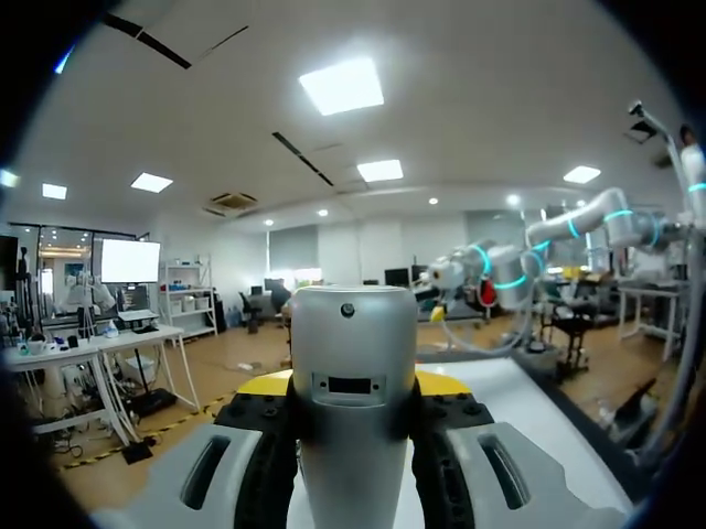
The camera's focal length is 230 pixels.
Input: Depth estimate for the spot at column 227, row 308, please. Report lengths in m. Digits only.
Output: 4.82
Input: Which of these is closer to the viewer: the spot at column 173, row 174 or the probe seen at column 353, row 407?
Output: probe seen at column 353, row 407
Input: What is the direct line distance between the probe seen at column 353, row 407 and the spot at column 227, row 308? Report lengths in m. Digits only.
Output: 5.69
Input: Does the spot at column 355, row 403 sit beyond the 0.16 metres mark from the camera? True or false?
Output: false
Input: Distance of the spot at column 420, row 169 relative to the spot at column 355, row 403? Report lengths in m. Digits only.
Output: 3.68
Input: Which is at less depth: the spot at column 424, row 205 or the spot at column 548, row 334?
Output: spot at column 548, row 334
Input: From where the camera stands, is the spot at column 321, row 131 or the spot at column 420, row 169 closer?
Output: spot at column 321, row 131
